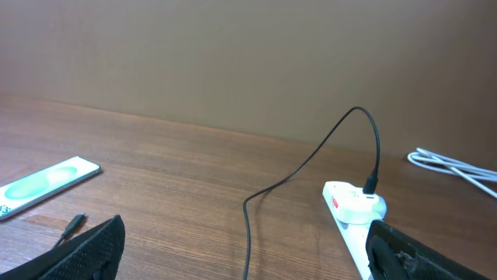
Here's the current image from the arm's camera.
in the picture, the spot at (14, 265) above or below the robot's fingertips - Below
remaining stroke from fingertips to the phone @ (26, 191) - 21.7 cm
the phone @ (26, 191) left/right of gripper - Left
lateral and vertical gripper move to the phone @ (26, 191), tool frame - 31.3 cm left, then 14.3 cm down
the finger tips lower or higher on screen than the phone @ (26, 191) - Lower
